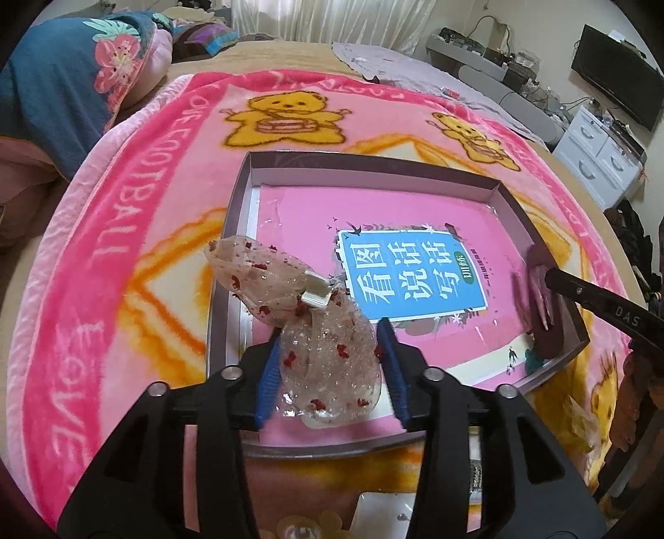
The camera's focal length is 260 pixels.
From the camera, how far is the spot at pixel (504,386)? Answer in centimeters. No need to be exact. 6 centimeters
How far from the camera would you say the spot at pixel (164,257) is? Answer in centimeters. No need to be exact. 18 centimeters
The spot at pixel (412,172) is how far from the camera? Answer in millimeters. 248 millimeters
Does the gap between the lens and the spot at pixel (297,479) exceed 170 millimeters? no
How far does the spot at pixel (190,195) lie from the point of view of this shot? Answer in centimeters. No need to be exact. 22 centimeters
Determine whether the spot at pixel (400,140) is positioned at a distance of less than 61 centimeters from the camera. yes
